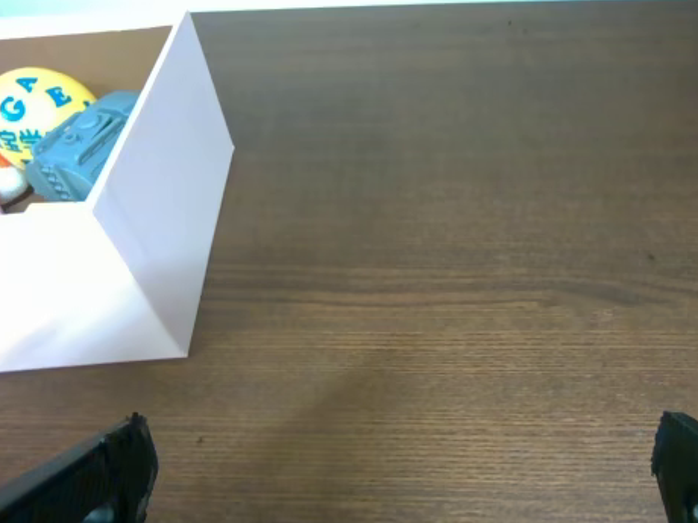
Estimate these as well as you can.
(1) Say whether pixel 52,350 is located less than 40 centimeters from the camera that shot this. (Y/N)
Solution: Y
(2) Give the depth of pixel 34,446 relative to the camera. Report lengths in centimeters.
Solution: 24 centimeters
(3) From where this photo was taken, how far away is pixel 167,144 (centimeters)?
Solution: 26 centimeters
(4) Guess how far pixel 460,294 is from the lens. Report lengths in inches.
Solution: 11 inches
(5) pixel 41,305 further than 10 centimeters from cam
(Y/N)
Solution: Y
